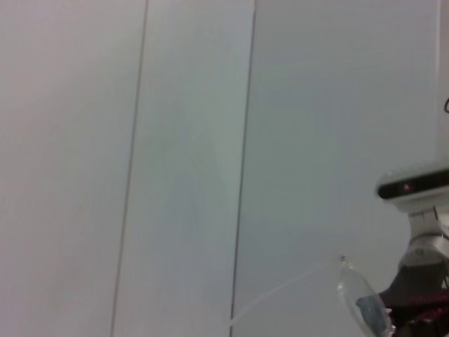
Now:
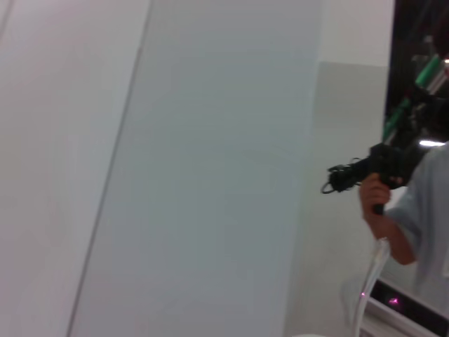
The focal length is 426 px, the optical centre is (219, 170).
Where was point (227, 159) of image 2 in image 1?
[356, 100]
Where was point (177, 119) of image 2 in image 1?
[301, 72]
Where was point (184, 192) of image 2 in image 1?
[318, 139]
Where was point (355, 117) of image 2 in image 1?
out of view
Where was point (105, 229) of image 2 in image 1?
[252, 182]
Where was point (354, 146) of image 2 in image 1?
out of view
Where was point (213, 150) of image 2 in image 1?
[341, 95]
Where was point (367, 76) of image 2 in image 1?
out of view
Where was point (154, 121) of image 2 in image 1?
[280, 78]
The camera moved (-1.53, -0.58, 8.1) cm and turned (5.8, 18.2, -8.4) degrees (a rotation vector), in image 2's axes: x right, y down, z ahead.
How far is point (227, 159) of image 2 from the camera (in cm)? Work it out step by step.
In image 1: (356, 100)
Lens distortion: small
Without the rotation = (356, 100) rotated by (-5.8, -18.2, 8.4) degrees = (221, 156)
Parallax in x = 221 − 227 = -6 px, too small to triangulate
Depth ≈ 87.3 cm
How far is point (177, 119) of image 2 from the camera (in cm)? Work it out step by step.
In image 1: (301, 72)
Lens distortion: small
Without the rotation = (301, 72) rotated by (-5.8, -18.2, 8.4) degrees = (174, 121)
Parallax in x = 174 − 177 = -3 px, too small to triangulate
Depth ≈ 90.8 cm
